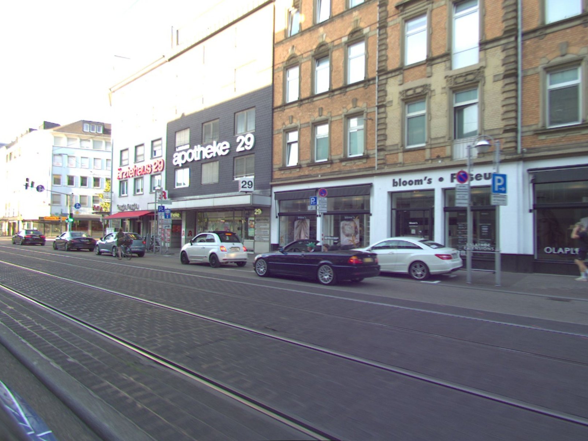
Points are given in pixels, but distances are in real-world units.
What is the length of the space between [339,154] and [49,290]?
14440 mm

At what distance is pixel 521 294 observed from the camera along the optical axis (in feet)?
30.8

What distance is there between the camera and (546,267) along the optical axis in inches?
513

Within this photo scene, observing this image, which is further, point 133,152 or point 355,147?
point 133,152

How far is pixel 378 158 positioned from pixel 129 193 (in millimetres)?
27876

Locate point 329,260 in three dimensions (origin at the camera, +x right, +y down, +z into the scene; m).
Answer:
(1.01, 1.08, 10.31)

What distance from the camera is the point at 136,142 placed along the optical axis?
36.0m

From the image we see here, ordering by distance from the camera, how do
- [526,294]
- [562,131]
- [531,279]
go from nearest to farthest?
[526,294]
[531,279]
[562,131]

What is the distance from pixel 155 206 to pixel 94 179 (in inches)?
1537

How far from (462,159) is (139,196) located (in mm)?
29458

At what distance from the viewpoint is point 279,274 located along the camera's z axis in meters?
11.6

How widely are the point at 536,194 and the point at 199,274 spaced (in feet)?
41.2

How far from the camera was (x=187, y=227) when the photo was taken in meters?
29.7

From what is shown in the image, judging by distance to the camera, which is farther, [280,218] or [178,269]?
[280,218]

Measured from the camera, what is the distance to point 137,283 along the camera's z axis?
32.6ft

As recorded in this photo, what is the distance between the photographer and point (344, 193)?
748 inches

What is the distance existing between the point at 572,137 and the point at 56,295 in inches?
637

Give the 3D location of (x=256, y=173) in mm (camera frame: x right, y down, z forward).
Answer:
(-2425, -2953, 23827)

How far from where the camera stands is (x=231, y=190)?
25.6 metres

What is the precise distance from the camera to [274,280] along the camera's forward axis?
1144 cm

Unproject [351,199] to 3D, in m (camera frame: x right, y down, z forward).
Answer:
(3.14, -1.08, 19.73)

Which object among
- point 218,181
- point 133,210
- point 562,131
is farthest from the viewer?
point 133,210

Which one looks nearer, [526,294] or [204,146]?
[526,294]
